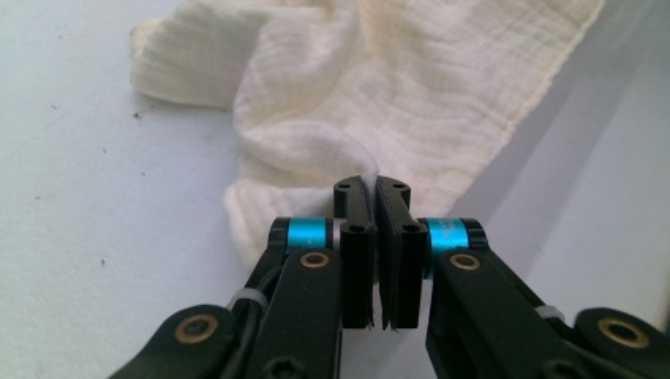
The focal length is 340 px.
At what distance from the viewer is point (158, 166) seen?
0.584ft

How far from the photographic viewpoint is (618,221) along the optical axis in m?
0.15

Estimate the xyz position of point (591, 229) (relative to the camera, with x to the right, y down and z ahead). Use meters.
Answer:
(0.111, 0.017, 0.147)

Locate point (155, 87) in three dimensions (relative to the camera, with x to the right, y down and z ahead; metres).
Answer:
(-0.103, -0.058, 0.195)

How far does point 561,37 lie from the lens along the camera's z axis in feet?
0.63

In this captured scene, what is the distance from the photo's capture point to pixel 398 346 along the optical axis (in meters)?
0.13

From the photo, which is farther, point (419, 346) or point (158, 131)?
point (158, 131)

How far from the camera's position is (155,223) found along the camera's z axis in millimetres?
162

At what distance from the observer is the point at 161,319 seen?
0.14 metres

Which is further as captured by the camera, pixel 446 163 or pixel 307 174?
pixel 446 163

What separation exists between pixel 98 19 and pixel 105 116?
10.0cm

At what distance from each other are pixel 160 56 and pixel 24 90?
0.345ft

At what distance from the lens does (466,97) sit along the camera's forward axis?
0.577 ft

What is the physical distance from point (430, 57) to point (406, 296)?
0.477ft

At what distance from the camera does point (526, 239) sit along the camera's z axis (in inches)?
5.78

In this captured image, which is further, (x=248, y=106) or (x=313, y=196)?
(x=248, y=106)

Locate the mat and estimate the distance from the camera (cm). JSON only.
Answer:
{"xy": [95, 237], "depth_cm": 16.0}

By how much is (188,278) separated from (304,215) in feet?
0.21
